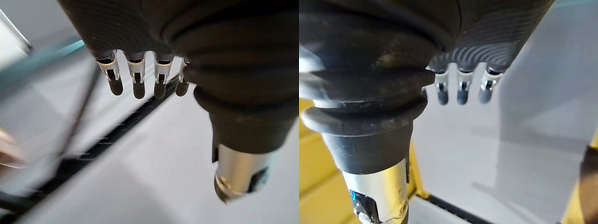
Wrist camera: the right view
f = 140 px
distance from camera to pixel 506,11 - 6 centimetres
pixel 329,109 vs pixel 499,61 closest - pixel 329,109
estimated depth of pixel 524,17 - 6 centimetres
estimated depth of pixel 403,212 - 9 centimetres
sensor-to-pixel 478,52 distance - 10 centimetres
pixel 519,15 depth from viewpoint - 6 centimetres
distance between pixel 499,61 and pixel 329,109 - 11 centimetres
